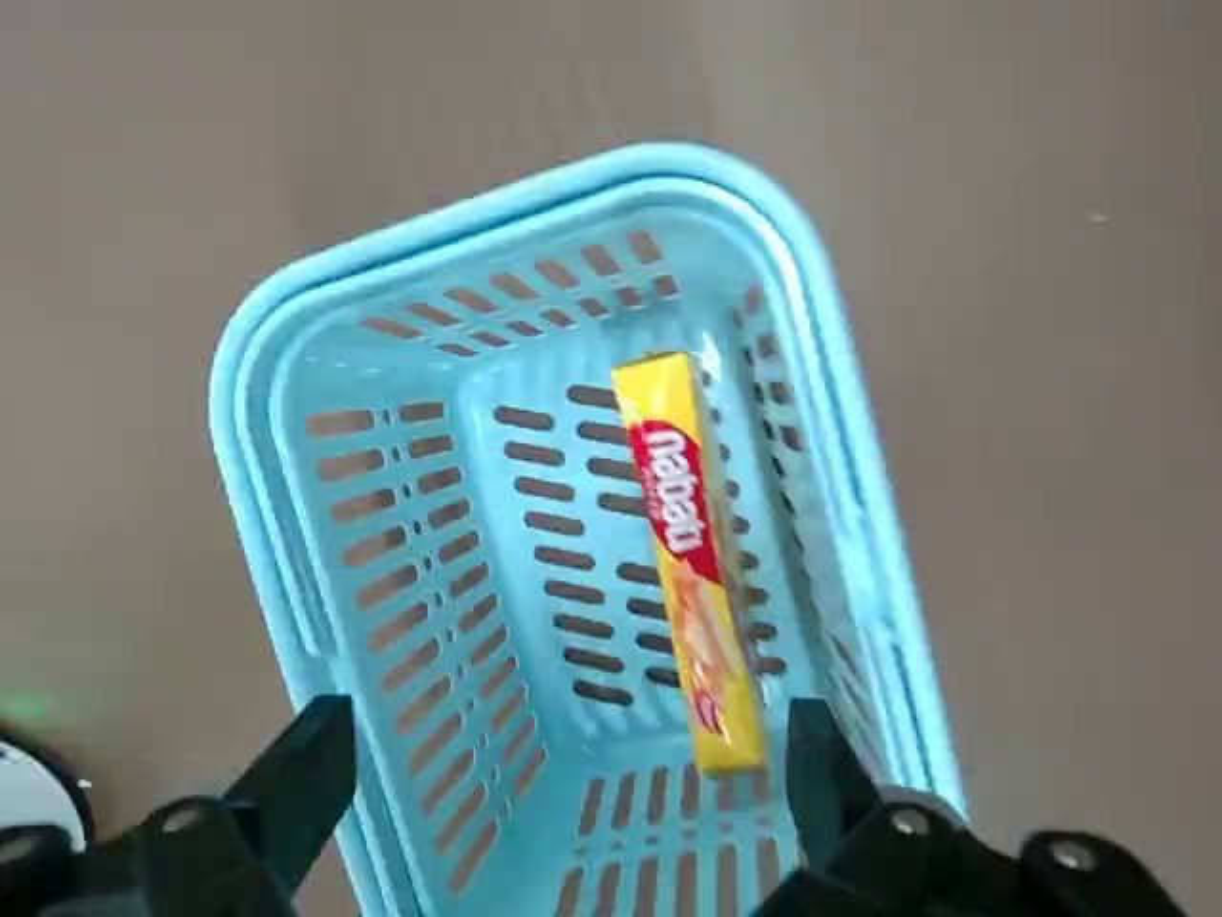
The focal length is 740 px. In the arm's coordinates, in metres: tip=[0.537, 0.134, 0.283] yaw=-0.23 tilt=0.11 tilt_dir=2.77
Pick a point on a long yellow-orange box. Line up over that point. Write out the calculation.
Long yellow-orange box: at (694, 554)
Where the gripper would land: (649, 533)
Offset right in the picture ≈ 0.021 m
Offset up in the picture ≈ -0.010 m
Picture right, in the arm's axes = (cos(yaw), sin(yaw)) = (cos(-0.23), sin(-0.23)) = (0.974, -0.228)
Picture up, in the arm's axes = (-sin(yaw), cos(yaw)) = (0.228, 0.974)
Move = offset right × picture right + offset up × picture up = 0.021 × (0.974, -0.228) + (-0.010) × (0.228, 0.974) = (0.018, -0.015) m
New position = tip + move = (0.537, 0.134) + (0.018, -0.015) = (0.555, 0.119) m
Distance to move = √(0.018² + (-0.015)²) = 0.023 m
Already lined up (within 0.02 m)? 0.023 ≥ 0.02, so no
